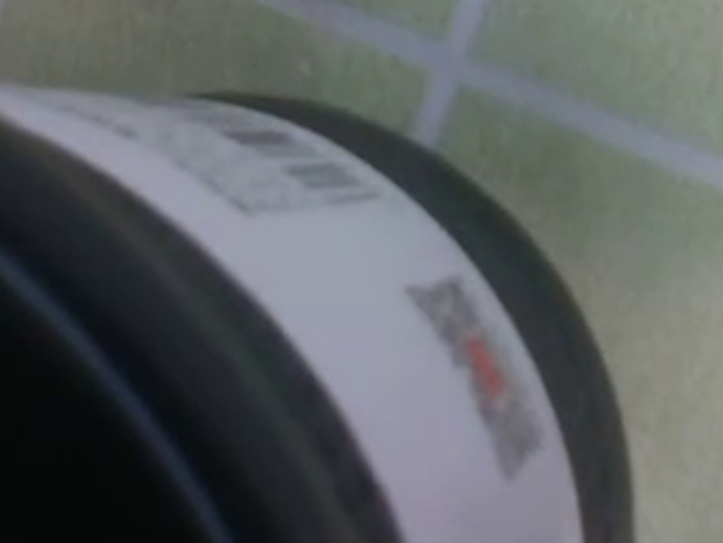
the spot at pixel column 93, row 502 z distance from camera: 6.7in
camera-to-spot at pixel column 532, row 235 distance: 6.6in
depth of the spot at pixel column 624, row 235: 6.5in
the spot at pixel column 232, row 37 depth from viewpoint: 6.9in
